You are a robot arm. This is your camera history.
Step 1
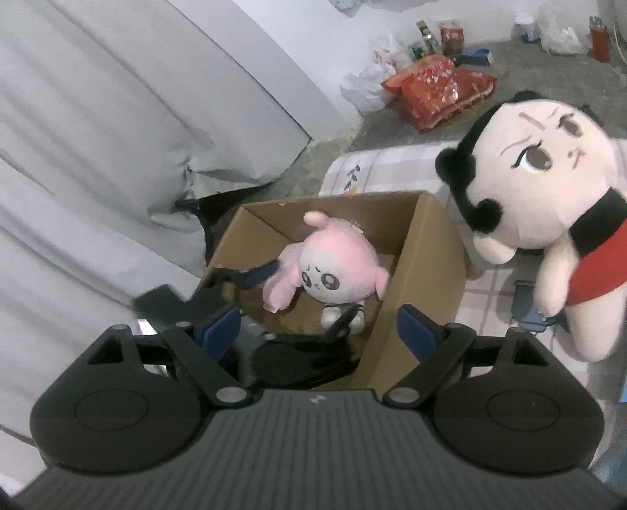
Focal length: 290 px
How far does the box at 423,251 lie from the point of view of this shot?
Roughly 214mm
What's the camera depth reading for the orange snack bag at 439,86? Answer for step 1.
Roughly 993mm
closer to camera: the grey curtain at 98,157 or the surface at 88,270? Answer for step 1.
The surface at 88,270
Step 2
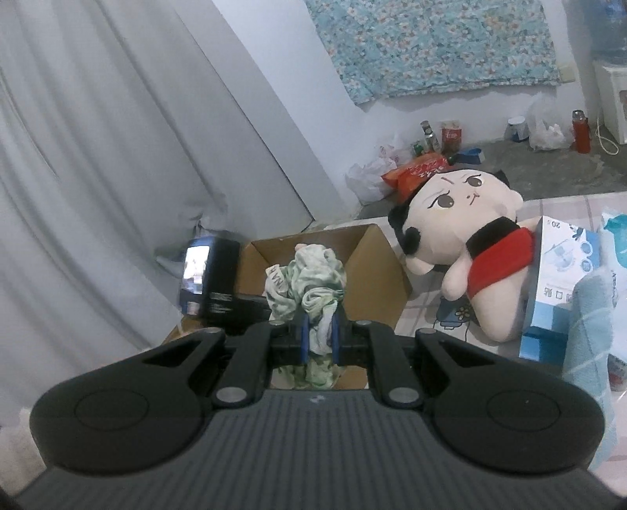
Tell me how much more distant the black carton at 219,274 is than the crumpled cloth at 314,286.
Roughly 142mm
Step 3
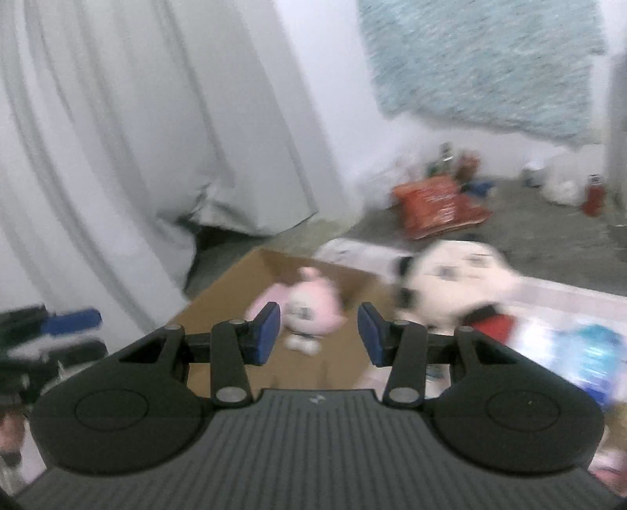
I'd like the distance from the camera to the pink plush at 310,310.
Roughly 438mm
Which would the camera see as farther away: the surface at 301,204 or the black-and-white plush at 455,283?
The surface at 301,204
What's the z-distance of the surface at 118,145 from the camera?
Roughly 1199mm
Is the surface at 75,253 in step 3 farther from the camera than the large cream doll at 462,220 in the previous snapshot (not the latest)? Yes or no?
Yes
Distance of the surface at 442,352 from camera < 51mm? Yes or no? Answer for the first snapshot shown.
No
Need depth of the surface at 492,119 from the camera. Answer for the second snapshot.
Roughly 1352mm
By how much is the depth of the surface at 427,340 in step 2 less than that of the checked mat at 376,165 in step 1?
411mm
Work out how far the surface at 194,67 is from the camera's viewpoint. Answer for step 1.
Roughly 1183mm
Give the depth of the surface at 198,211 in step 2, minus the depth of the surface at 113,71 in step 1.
593mm
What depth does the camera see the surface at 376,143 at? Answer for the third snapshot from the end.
Roughly 1273mm
